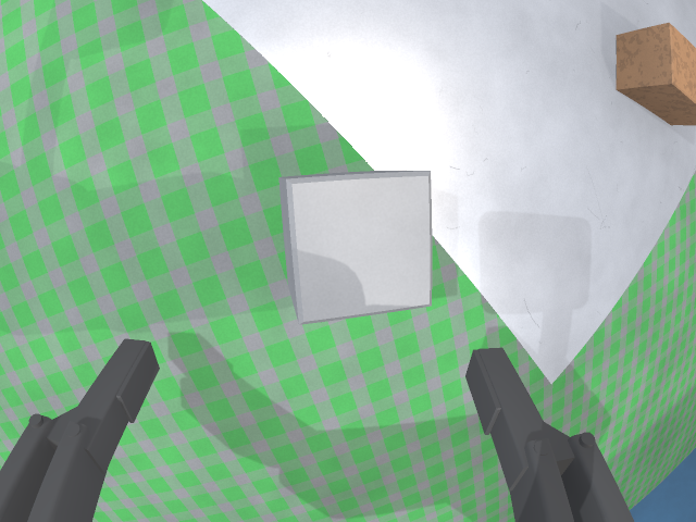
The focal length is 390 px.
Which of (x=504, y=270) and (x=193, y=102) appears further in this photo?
(x=504, y=270)

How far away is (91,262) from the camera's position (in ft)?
0.411

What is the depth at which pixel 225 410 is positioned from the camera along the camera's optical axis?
0.497 feet

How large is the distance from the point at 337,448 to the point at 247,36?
0.181m

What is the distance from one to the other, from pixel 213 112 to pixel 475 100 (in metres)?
0.104

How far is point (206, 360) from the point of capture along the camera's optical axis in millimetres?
145

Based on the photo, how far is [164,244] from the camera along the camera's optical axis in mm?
131

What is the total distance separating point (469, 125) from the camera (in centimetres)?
14.7

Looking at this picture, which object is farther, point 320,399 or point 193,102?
point 320,399

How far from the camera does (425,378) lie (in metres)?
0.170

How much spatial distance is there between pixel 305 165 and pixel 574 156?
13.2 cm

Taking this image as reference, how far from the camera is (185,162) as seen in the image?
4.98 inches

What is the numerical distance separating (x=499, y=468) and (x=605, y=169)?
0.185m

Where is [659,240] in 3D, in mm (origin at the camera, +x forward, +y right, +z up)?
(194, 204, 13)

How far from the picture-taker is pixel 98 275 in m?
0.127

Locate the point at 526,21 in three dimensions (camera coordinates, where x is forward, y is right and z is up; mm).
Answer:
(142, 84, 111)
